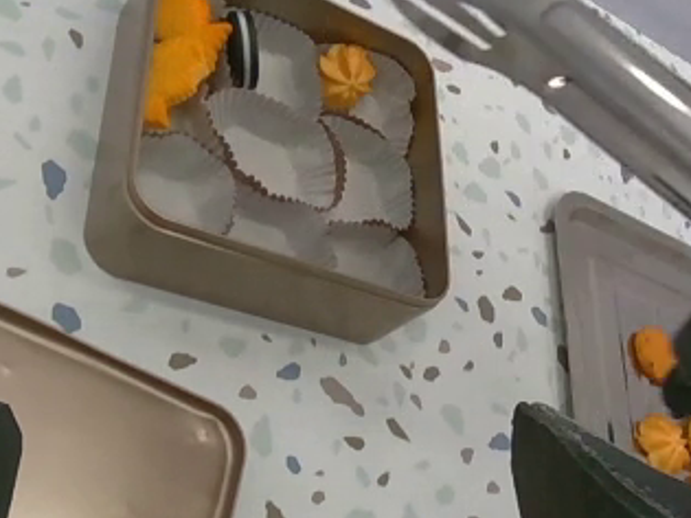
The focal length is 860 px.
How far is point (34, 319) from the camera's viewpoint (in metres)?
0.371

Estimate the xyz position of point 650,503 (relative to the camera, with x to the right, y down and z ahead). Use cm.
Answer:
(3.4, 2.8, 9.7)

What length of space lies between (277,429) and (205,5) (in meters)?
0.237

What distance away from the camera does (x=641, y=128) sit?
26.3 cm

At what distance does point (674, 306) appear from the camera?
69.0cm

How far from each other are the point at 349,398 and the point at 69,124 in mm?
207

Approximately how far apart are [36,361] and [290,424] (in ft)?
0.434

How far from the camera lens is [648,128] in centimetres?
26.1

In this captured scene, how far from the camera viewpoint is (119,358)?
0.389m

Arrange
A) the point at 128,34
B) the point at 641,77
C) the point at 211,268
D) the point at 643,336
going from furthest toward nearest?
1. the point at 643,336
2. the point at 128,34
3. the point at 211,268
4. the point at 641,77

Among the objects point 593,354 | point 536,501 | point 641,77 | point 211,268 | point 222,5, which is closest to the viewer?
point 536,501

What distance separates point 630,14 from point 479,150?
0.355 m

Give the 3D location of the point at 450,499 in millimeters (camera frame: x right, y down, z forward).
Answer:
(58, 133, 475)

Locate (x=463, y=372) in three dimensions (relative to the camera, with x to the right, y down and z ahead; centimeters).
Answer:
(7.1, 6.9, 52.3)

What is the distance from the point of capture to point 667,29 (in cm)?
89.2

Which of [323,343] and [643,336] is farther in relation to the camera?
[643,336]

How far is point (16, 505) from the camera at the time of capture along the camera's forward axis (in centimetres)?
34.1

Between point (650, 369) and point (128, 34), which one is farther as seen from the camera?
point (650, 369)

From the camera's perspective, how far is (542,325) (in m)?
0.582

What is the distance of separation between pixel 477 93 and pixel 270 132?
22.7cm

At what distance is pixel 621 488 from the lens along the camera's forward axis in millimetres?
102

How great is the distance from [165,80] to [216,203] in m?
0.071

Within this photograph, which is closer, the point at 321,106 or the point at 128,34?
the point at 128,34
